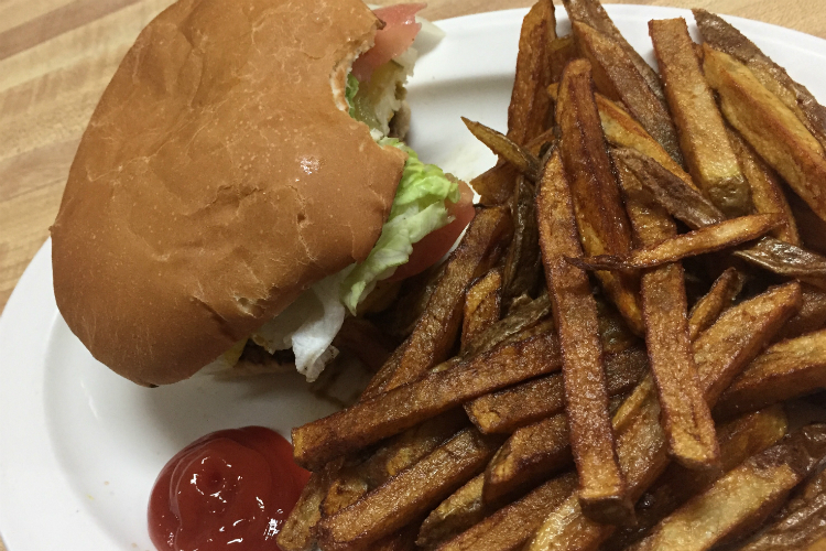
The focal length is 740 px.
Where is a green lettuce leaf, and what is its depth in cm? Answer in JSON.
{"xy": [403, 224], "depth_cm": 21.4}
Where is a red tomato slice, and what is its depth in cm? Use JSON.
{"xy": [439, 237], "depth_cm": 23.4}
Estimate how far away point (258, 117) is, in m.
0.199
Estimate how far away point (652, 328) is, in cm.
17.0
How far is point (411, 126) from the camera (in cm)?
28.7
